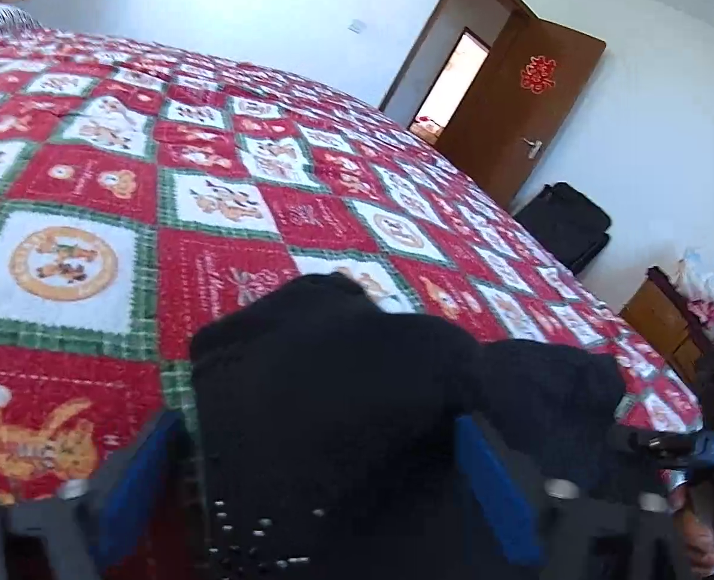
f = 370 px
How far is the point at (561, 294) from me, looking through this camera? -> about 538 mm
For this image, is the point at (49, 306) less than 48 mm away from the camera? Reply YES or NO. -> NO
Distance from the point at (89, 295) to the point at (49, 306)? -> about 19 mm
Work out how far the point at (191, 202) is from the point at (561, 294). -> about 551 mm
